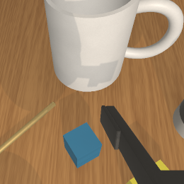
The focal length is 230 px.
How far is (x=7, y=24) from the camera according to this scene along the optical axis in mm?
268

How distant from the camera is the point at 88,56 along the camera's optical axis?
179 millimetres

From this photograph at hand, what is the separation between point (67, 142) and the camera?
166 millimetres

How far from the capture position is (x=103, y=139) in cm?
20.0

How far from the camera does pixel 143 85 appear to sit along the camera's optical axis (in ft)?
0.757

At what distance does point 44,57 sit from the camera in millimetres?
244

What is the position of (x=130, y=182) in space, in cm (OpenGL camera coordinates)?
(2.5, -6.1, -16.0)

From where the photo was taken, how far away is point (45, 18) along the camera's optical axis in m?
0.275

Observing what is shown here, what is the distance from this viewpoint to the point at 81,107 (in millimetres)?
214
